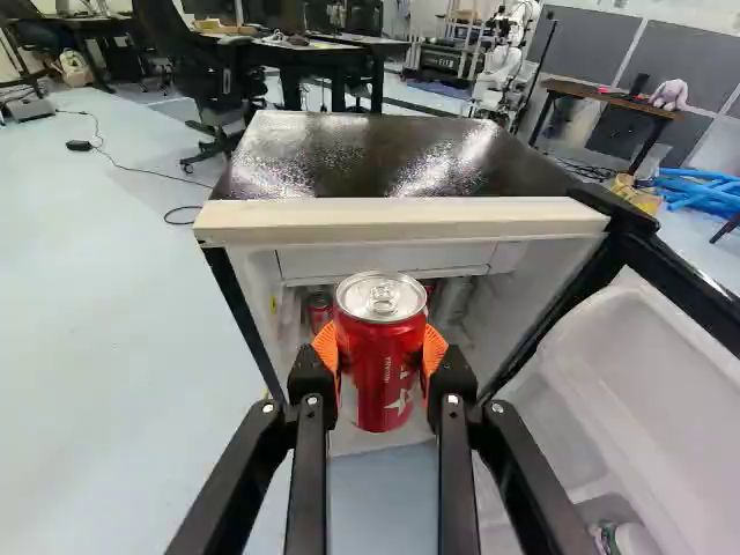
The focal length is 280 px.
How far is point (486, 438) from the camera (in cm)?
11.6
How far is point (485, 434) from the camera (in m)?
0.117
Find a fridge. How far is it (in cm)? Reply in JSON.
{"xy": [393, 221], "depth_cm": 26.9}
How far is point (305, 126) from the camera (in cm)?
44.9
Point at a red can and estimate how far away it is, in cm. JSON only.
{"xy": [382, 353], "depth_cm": 16.6}
